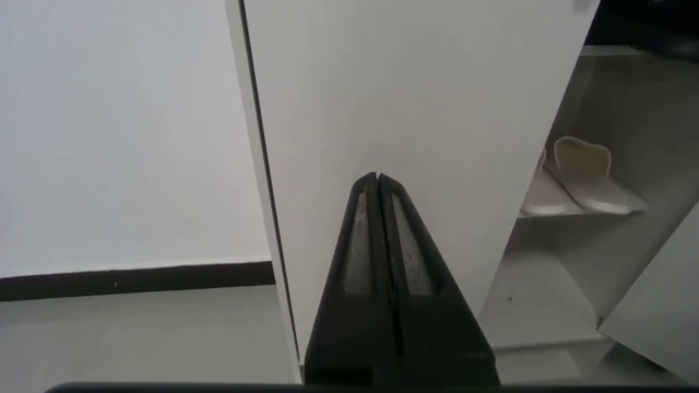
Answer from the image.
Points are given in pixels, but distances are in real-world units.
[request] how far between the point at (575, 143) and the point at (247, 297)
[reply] Approx. 0.633 m.
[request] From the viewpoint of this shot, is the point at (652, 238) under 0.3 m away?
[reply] No.
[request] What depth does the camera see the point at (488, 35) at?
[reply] Approx. 0.236 m.
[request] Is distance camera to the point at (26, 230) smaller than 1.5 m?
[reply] Yes.
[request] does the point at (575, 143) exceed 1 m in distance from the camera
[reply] No.
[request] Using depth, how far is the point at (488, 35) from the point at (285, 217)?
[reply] Approx. 0.204 m.
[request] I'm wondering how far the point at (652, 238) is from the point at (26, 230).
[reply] Approx. 0.971 m.
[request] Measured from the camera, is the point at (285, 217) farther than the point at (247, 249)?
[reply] No.
